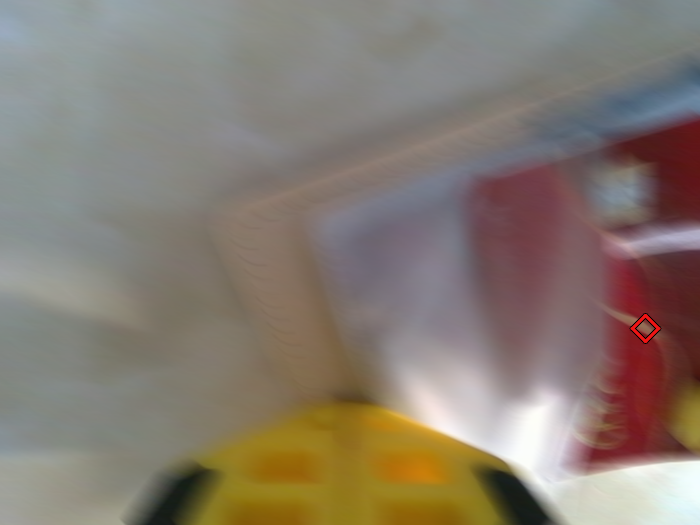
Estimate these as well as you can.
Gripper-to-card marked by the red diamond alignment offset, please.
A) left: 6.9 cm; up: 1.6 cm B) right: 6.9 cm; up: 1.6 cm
B)
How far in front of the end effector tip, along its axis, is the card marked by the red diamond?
1.3 cm
